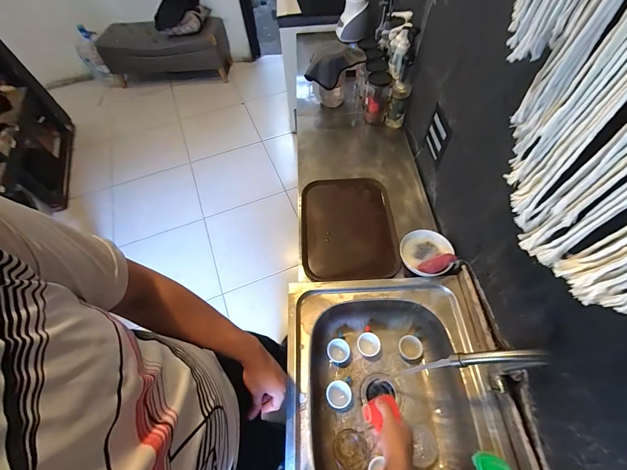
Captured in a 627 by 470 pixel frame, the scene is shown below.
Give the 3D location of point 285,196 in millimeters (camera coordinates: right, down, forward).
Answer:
(-192, -272, 1966)

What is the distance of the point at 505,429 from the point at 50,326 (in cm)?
81.3

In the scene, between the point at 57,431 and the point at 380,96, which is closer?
the point at 57,431

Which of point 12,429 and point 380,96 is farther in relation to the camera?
point 380,96

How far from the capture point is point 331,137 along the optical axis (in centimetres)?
117.2

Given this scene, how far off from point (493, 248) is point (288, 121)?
2.248 metres

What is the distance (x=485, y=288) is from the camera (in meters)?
0.683

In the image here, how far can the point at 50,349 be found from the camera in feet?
0.674

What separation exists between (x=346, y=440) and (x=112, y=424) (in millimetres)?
658

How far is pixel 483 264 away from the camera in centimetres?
68.4

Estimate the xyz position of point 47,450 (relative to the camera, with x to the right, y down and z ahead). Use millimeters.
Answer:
(-176, 143, 187)

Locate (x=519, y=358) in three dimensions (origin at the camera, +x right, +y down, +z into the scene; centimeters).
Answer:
(29.6, 17.7, 40.5)

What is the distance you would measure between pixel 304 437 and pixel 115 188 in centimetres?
229.8

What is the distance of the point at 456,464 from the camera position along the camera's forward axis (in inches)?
26.22

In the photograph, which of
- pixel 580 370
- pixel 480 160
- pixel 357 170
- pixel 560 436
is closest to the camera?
pixel 580 370

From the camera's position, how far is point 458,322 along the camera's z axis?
0.742 meters

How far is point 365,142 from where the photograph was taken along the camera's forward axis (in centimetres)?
119.2

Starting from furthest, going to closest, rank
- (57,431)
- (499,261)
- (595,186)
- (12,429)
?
(499,261), (595,186), (57,431), (12,429)

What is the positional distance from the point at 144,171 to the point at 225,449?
229.5cm

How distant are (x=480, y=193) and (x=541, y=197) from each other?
31.7 cm

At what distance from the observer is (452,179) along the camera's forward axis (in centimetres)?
83.0

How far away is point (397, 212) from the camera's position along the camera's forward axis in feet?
3.251

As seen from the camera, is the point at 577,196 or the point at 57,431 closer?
the point at 57,431
